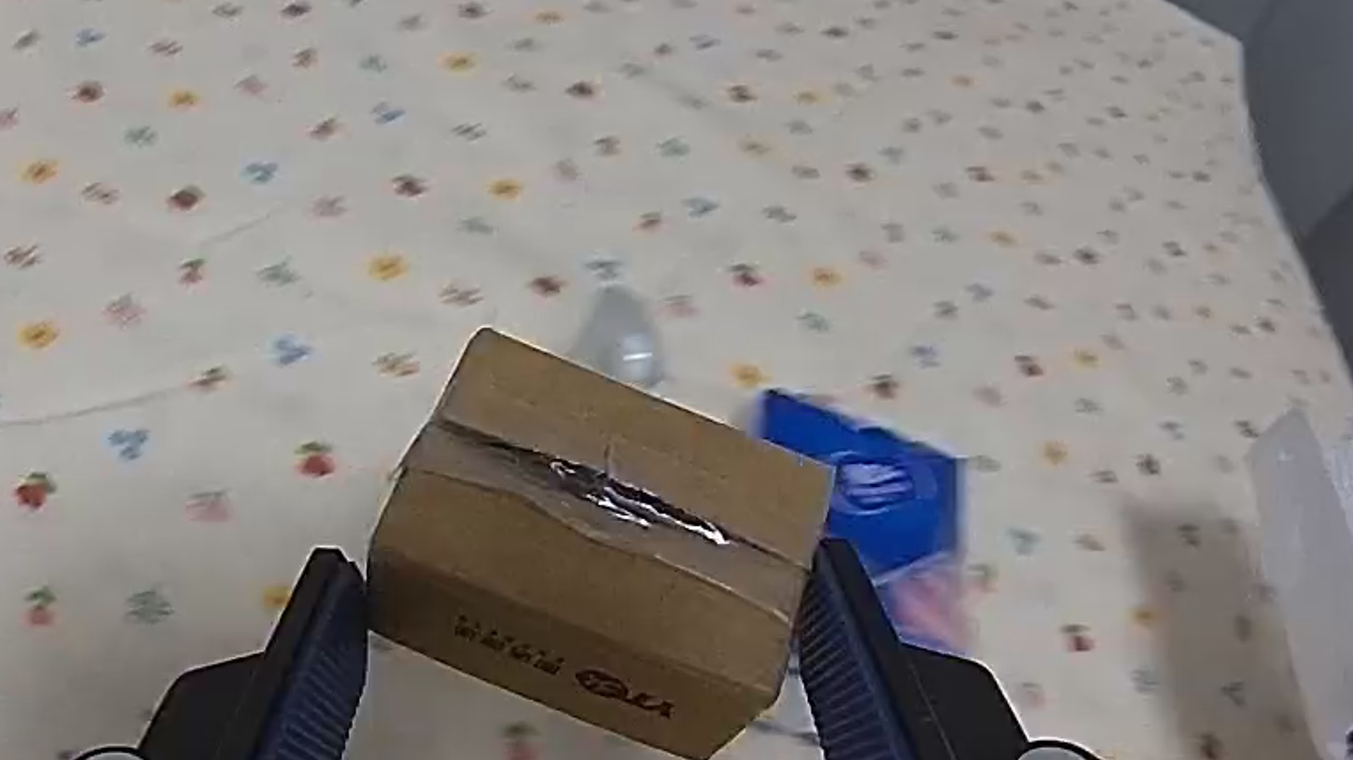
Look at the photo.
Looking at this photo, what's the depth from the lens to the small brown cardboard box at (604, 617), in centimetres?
11.0 cm.
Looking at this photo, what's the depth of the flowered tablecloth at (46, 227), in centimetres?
22.8 cm.
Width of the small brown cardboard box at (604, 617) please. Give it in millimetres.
45 mm.
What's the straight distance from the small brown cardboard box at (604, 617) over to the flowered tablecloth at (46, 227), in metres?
0.177 m.
